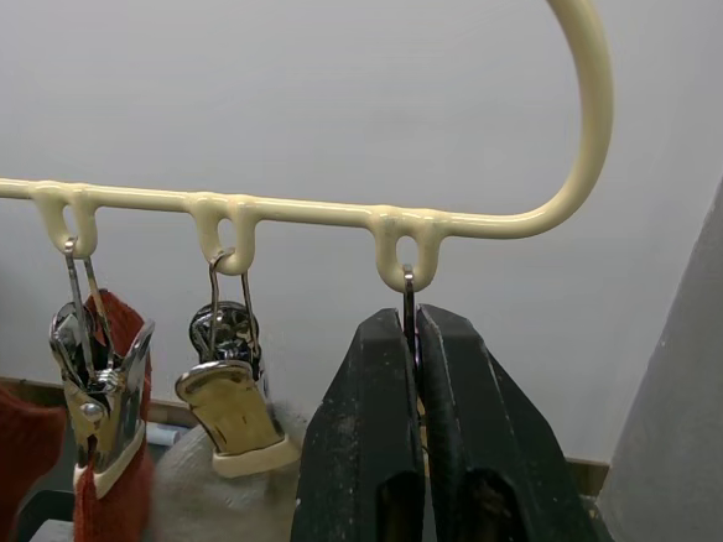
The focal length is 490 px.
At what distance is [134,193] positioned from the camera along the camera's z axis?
126 millimetres

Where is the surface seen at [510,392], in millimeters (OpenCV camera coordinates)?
(23, 19, 73)

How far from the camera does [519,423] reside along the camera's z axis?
67mm

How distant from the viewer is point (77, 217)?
0.140m

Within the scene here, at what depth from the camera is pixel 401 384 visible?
0.072m

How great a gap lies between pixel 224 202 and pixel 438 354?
0.065 m

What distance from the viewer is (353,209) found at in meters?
0.111

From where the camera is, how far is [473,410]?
0.220ft

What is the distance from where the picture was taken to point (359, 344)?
0.082 metres

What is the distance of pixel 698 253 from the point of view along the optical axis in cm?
76.6

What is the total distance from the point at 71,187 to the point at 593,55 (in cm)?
12.8

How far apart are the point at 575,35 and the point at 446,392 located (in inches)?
2.60

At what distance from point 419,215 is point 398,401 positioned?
4.8 cm

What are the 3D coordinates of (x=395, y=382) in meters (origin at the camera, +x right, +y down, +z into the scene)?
(0.005, 0.017, 0.072)

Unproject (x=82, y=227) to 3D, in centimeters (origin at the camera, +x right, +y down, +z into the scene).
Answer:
(-8.2, -1.3, 14.2)

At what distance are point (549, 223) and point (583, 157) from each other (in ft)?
0.052

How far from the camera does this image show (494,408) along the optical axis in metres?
0.068
